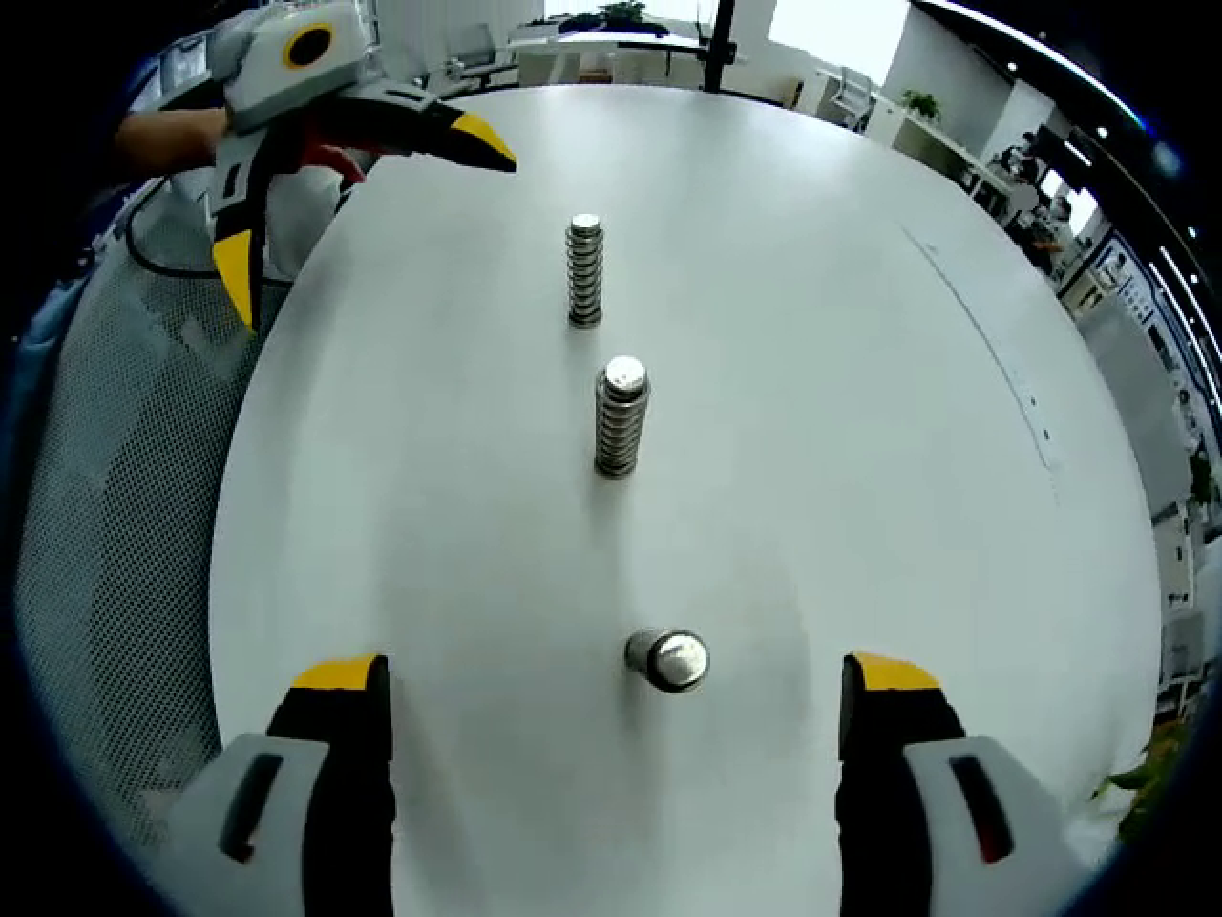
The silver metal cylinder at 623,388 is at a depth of 10.9 centimetres.
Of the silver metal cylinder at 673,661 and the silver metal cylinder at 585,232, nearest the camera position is the silver metal cylinder at 673,661.
